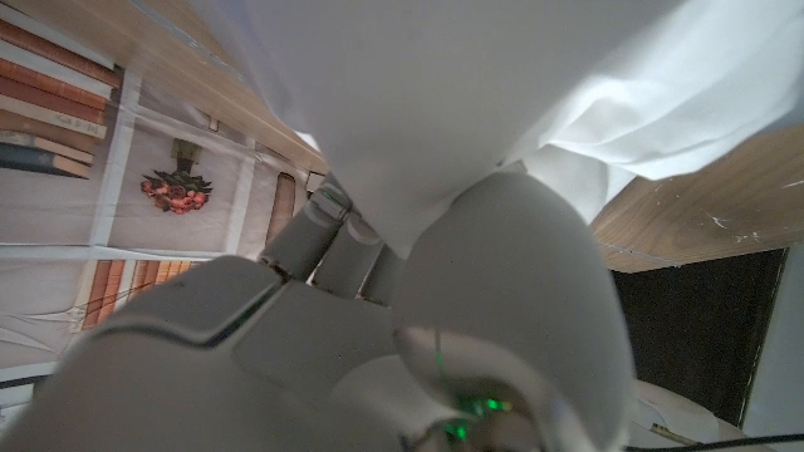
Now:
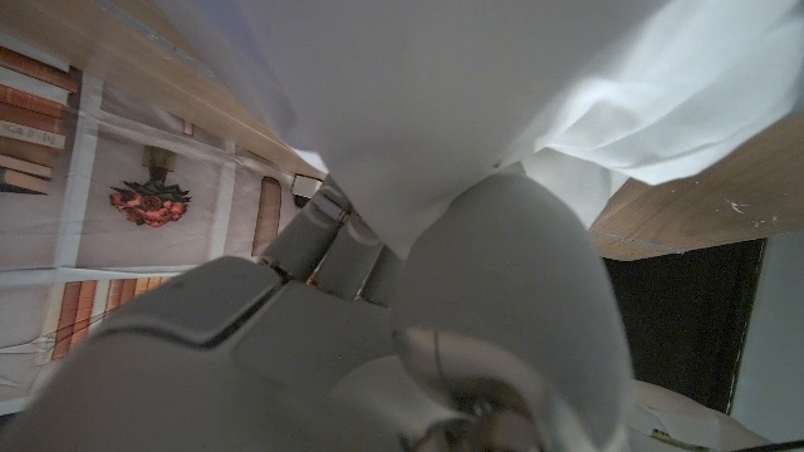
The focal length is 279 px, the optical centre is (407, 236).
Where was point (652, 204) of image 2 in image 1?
[641, 216]
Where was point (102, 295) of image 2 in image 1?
[129, 274]
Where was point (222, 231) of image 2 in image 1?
[239, 222]
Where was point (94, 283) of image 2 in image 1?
[123, 262]
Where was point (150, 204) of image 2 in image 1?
[175, 192]
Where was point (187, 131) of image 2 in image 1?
[213, 126]
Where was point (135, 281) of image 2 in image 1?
[158, 263]
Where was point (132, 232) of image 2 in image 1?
[158, 218]
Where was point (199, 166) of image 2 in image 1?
[221, 159]
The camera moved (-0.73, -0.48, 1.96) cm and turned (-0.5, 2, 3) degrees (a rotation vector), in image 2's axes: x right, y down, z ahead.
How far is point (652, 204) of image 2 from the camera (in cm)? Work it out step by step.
In image 1: (641, 216)
Lens distortion: small
Corrected for the turn = (641, 216) rotated by (0.5, -2, -3) degrees = (624, 202)
Parallax in x = 624 − 652 = -28 px
Pixels from centre = 624 − 407 = 217 px
Depth = (focal length × move right − pixels from centre × move ahead) / parallax = (279 × (-0.73) − 217 × 1.96) / (-28) = (-203.67 − 425.32) / (-28) = -628.99 / (-28) = 22.5 cm
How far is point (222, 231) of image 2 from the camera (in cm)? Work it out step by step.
In image 1: (239, 222)
Lens distortion: small
Corrected for the turn = (239, 222) rotated by (0.5, -2, -3) degrees = (225, 228)
Parallax in x = 225 − 222 = 3 px, too small to triangulate
Depth by eye ≈ 52.5 cm
